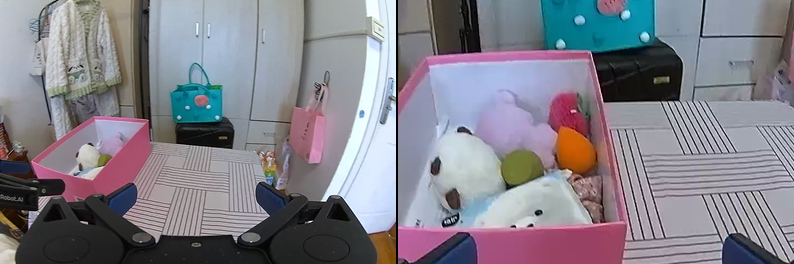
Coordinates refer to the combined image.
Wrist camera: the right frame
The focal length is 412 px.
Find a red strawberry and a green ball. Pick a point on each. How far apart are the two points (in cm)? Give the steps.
Red strawberry: at (567, 111), depth ≈ 47.9 cm
Green ball: at (520, 168), depth ≈ 38.9 cm
Gap in the image plane ≈ 7.2 cm
Depth gap = 47.9 - 38.9 = 9.0 cm
Straight-line distance = √(gap in the image plane² + depth gap²) = √(7.2² + 9.0²) = 11.5 cm
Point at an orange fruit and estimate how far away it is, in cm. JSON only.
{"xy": [574, 150], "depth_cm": 42.2}
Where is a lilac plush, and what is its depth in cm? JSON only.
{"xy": [514, 128], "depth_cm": 44.1}
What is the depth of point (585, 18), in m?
1.02
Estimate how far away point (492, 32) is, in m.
1.17
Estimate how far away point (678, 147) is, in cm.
51.6
